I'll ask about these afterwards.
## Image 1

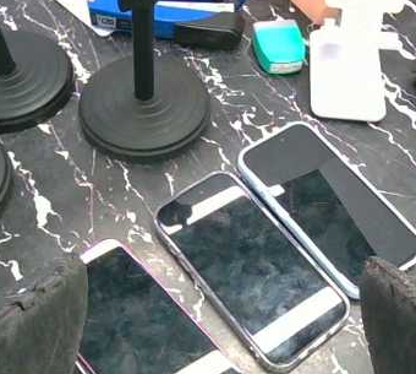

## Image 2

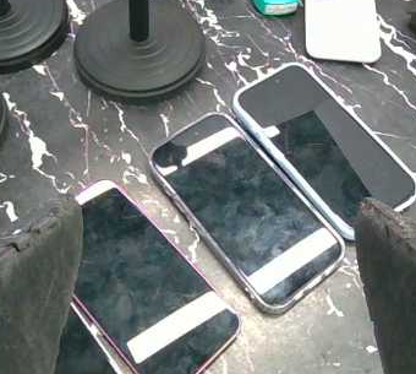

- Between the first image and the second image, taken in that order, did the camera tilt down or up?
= down
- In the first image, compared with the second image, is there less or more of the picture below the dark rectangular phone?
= less
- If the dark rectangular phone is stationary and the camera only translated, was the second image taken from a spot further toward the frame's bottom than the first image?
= yes
